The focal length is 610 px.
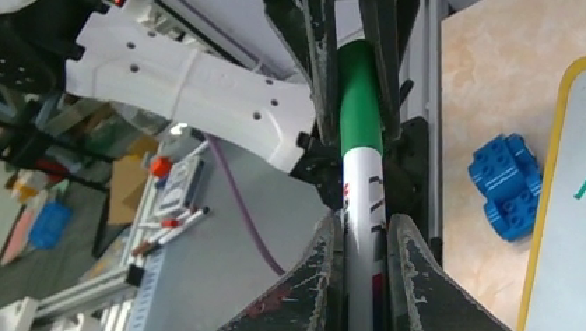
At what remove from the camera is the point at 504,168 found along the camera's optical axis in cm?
49.8

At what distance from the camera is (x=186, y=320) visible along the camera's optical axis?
2.606 feet

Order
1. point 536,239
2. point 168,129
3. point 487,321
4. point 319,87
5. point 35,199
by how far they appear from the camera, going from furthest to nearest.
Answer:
point 35,199
point 168,129
point 536,239
point 319,87
point 487,321

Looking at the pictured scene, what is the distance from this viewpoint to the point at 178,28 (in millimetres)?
854

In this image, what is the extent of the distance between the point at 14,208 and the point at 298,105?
4542mm

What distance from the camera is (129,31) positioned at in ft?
1.669

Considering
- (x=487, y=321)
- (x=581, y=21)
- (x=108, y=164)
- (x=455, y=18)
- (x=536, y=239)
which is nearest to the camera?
(x=487, y=321)

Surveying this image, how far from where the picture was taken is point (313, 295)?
9.0 centimetres

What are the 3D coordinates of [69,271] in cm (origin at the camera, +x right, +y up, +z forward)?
(-113.6, -54.6, 335.7)

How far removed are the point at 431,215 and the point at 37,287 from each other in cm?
343.7

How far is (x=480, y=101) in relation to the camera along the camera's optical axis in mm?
606

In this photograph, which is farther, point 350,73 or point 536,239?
point 536,239

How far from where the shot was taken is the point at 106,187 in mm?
3320

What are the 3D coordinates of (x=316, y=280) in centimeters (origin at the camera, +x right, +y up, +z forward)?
(0.4, -1.8, 9.6)

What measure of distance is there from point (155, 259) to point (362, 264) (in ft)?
2.826

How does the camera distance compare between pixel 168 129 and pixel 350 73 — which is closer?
pixel 350 73

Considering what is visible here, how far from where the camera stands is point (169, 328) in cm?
81.3

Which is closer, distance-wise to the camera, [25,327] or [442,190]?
[442,190]

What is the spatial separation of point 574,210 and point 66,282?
334.9cm

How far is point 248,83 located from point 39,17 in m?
0.159

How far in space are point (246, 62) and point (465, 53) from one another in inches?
14.25

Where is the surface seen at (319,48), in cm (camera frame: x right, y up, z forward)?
(0.8, 3.3, 16.8)

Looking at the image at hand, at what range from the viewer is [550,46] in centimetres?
57.1
